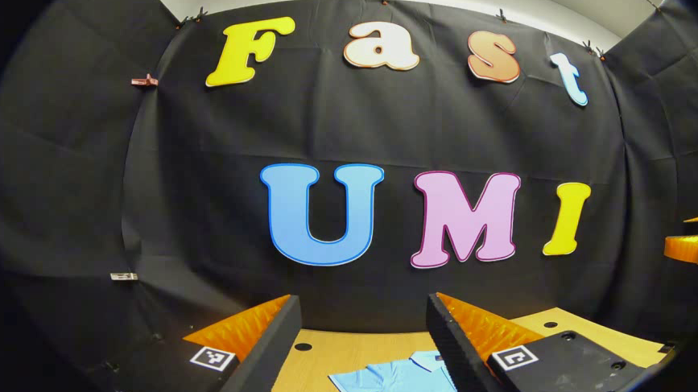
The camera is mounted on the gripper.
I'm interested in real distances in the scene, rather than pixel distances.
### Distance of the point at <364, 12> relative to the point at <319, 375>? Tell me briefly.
Looks like 1312 millimetres.

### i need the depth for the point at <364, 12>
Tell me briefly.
Approximately 713 millimetres.

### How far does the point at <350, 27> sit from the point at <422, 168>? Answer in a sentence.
The distance is about 601 millimetres.

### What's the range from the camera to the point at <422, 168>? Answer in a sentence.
The point at <422, 168> sits about 677 millimetres away.

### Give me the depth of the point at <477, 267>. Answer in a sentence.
That's 684 millimetres.

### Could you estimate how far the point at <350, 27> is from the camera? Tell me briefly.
About 702 millimetres.

